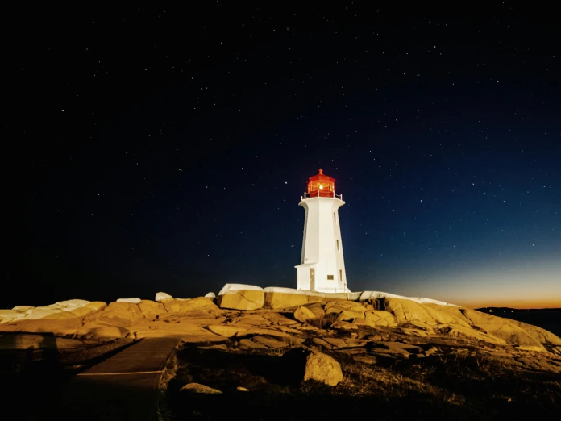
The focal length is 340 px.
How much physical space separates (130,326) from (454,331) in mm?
16031

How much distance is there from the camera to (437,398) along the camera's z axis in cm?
661

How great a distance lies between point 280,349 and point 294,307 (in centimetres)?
1008

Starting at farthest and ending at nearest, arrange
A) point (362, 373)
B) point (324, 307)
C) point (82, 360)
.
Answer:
point (324, 307)
point (82, 360)
point (362, 373)

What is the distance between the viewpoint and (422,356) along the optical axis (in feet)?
36.9

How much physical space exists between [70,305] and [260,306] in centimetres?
1130

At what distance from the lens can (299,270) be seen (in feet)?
97.6

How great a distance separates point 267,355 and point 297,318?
308 inches

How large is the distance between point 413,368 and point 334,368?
3211 millimetres

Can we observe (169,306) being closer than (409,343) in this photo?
No

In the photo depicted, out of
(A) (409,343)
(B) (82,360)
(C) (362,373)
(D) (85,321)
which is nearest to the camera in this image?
(C) (362,373)

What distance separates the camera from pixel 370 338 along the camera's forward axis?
14228 mm

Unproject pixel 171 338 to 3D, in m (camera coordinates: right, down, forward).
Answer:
(-3.79, 4.48, 12.00)

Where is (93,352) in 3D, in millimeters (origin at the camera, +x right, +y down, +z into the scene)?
(-5667, 4340, 10537)

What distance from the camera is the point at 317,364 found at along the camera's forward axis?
7128 millimetres

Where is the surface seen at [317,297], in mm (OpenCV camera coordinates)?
(2578, 5921, 22953)

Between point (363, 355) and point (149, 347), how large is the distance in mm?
6635

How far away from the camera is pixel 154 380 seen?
570cm

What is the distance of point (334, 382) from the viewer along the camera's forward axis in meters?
6.98

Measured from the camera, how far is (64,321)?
612 inches

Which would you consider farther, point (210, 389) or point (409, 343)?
point (409, 343)

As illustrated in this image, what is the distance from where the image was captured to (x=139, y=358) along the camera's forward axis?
7.64 m

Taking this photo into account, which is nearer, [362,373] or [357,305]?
[362,373]
